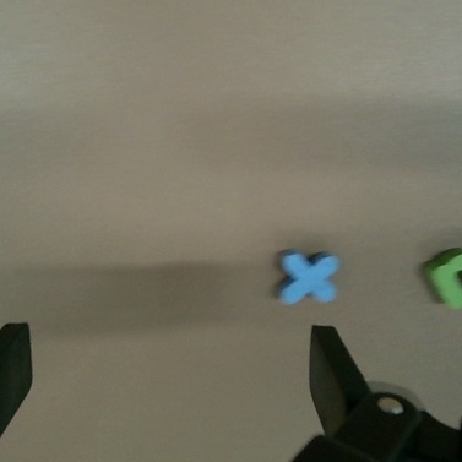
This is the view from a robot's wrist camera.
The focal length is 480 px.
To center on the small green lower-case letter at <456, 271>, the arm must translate right.
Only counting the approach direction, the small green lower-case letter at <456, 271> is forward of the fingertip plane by 0.057 m.
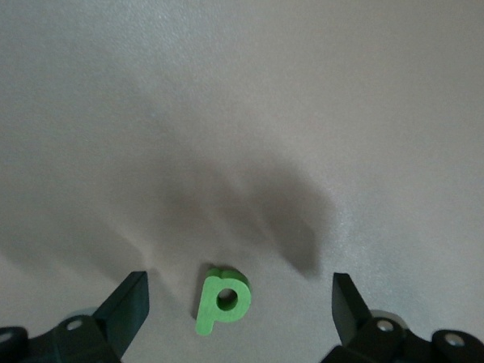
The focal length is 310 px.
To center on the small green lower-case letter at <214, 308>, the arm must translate left.
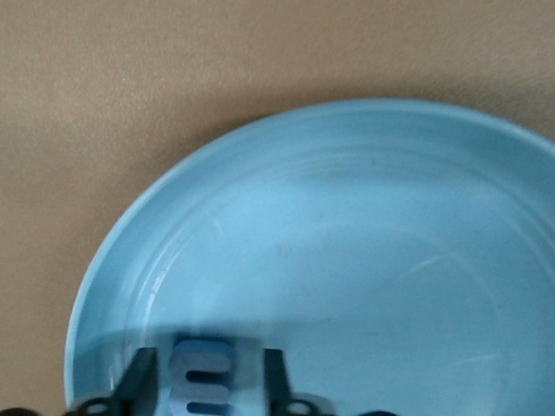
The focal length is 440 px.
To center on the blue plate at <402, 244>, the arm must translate right.
